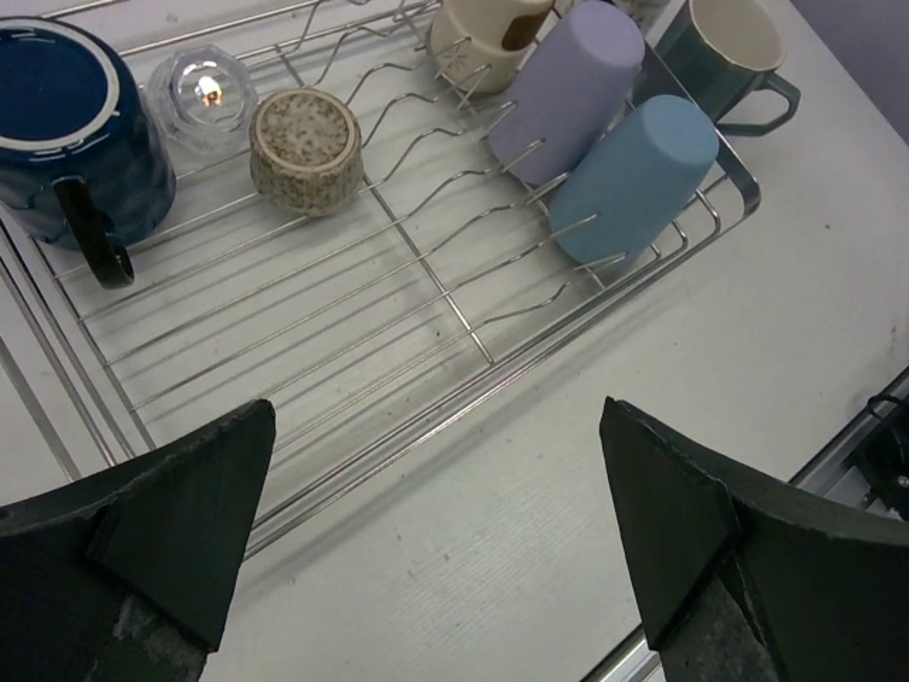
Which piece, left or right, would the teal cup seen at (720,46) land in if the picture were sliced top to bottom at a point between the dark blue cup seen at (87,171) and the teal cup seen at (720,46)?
right
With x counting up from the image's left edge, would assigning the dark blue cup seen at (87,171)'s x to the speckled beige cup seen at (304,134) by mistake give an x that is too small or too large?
too small
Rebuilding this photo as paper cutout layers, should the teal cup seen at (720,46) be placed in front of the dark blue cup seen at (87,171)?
no
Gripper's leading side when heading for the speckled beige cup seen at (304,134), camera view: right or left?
left
